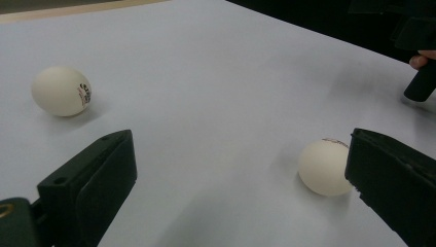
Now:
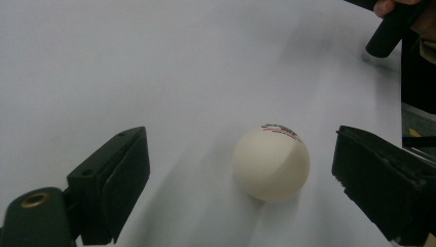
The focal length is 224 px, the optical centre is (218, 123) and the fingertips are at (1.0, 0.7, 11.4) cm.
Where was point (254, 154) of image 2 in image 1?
[318, 157]
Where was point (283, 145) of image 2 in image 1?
[340, 152]
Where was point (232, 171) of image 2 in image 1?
[296, 175]
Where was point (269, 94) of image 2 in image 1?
[321, 122]
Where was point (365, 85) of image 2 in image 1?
[404, 122]
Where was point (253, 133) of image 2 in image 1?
[315, 143]
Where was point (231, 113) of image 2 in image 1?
[291, 133]
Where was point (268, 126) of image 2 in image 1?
[327, 138]
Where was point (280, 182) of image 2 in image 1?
[339, 179]
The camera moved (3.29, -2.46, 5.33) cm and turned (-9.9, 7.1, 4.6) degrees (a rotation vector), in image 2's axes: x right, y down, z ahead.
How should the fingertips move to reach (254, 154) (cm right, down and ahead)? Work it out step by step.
In image 1: (318, 157)
Lens distortion: small
Corrected for the turn = (318, 157) rotated by (9.9, -7.1, -4.6) degrees = (286, 111)
Parallax in y = 111 - 154 = -43 px
Pixels from centre = 111 - 123 = -12 px
Depth = (focal length * move down - pixels from centre * move ahead) / parallax = (224 * (-2.46) - (-12) * 5.33) / (-43) = (-551.04 - (-63.96)) / (-43) = -487.08 / (-43) = 11.3 cm
Right of the camera = (x - centre x) * depth / focal length = (254 - 218) * 11.3 / 224 = 1.8 cm
Down from the camera = (y - centre y) * depth / focal length = (154 - 123) * 11.3 / 224 = 1.6 cm
From the fingertips = (right, down, depth) - fingertips = (1.8, 1.6, 11.3) - (1.0, 0.7, 11.4) = (0.8, 0.9, -0.1) cm
Between the fingers? yes
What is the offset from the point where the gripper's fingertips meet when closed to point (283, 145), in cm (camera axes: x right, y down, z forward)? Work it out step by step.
In image 1: (340, 152)
Lens distortion: small
Corrected for the turn = (340, 152) rotated by (9.9, -7.1, -4.6) degrees = (306, 104)
Parallax in y = 104 - 145 = -41 px
Pixels from centre = 104 - 123 = -19 px
Depth = (focal length * move down - pixels from centre * move ahead) / parallax = (224 * (-2.46) - (-19) * 5.33) / (-41) = (-551.04 - (-101.27)) / (-41) = -449.77 / (-41) = 11.0 cm
Right of the camera = (x - centre x) * depth / focal length = (283 - 218) * 11.0 / 224 = 3.2 cm
Down from the camera = (y - centre y) * depth / focal length = (145 - 123) * 11.0 / 224 = 1.1 cm
From the fingertips = (right, down, depth) - fingertips = (3.2, 1.1, 11.0) - (1.0, 0.7, 11.4) = (2.2, 0.4, -0.4) cm
Between the fingers? maybe
